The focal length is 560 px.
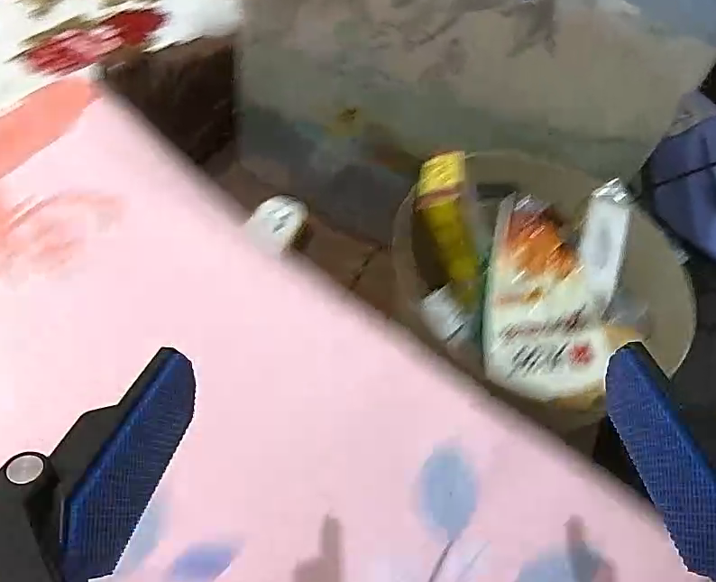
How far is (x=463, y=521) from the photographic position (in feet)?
0.742

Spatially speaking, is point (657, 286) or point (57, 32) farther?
point (57, 32)

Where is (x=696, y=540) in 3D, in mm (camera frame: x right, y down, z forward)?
(51, 41, 68)

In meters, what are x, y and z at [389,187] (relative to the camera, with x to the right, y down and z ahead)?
(0.030, -0.101, 0.531)

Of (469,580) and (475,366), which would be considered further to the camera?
(475,366)

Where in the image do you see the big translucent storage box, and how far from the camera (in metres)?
[464, 72], 0.399 metres

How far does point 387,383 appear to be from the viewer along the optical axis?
0.858ft

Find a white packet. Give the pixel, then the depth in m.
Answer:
[609, 235], 0.355 m

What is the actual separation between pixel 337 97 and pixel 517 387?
1.017 ft

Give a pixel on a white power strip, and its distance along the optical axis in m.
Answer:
(279, 221), 0.578 m

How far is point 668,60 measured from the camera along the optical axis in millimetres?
324

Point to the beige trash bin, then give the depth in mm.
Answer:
[676, 298], 359 mm

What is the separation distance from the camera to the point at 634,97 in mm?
357

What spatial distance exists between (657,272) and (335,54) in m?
0.322

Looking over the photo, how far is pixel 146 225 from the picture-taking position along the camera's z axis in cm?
30.2

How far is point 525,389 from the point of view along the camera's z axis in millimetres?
304

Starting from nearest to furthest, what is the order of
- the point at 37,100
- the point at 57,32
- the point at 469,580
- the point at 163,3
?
the point at 469,580 → the point at 37,100 → the point at 57,32 → the point at 163,3

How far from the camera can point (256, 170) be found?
0.631 meters

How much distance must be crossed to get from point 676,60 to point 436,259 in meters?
0.227

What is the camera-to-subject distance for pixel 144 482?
3.54 inches

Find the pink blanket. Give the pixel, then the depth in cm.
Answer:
(59,325), 25.4 cm

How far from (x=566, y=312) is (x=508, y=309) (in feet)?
0.132

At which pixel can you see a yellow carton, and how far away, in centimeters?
(451,217), 33.1 centimeters
